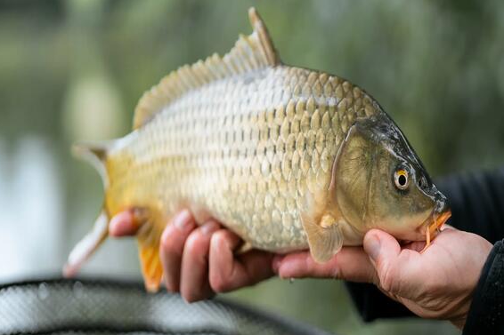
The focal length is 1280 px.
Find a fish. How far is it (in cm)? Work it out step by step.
Position in the image: (262, 159)
Opposite edges: (75, 151), (425, 170)
Size in pixels = √((425 − 75)² + (170 − 151)²) = 351 px
Physical size ≈ 29.0 cm
Depth = focal length × physical size / size in pixels = 1280 × 29.0 / 351 = 105.8 cm
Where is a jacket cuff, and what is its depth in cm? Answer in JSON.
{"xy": [491, 299], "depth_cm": 93.7}
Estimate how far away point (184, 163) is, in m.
1.127
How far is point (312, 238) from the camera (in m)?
1.016
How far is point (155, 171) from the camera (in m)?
1.160
